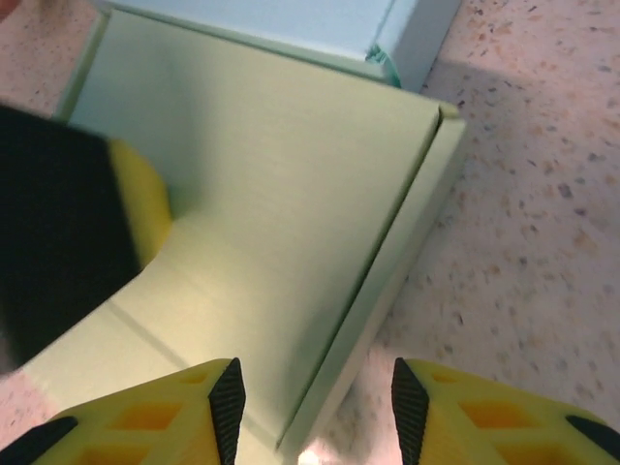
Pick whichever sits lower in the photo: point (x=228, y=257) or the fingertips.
The fingertips.

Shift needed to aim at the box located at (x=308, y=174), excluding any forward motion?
Left: 0.002 meters, up: 0.039 meters.

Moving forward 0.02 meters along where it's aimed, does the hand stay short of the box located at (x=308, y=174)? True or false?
True.

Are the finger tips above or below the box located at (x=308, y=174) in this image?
Below.

